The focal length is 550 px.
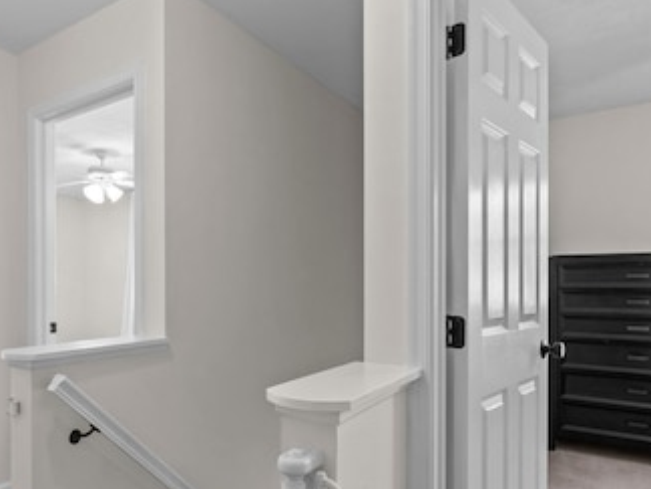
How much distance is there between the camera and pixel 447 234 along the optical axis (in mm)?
1595

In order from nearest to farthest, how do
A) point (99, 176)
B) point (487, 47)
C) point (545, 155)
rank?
point (487, 47) → point (545, 155) → point (99, 176)

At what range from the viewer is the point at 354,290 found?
13.9ft

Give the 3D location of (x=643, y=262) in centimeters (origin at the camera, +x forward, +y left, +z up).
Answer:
(409, -197, -15)

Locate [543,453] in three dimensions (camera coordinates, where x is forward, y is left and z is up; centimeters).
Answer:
(221, -78, -79)

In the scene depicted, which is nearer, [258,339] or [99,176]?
[258,339]

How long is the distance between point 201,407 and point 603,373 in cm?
290

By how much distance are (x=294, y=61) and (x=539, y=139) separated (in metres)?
1.79

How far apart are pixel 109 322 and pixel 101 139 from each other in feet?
10.6

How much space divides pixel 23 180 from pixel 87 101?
66 cm

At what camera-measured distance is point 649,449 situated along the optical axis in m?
4.04

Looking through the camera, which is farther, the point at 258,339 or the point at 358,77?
the point at 358,77

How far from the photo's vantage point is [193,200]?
8.52ft

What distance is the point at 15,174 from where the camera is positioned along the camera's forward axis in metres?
2.90

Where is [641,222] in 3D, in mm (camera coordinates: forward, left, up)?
(4624, -2193, 126)

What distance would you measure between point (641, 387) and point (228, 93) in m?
3.28

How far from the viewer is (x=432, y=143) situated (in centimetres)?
154

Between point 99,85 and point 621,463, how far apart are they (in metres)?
4.02

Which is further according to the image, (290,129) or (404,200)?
(290,129)

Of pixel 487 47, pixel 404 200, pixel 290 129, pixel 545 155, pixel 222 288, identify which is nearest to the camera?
pixel 404 200

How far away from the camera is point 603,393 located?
4.17 m

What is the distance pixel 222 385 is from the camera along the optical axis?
108 inches

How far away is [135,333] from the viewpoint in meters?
2.44
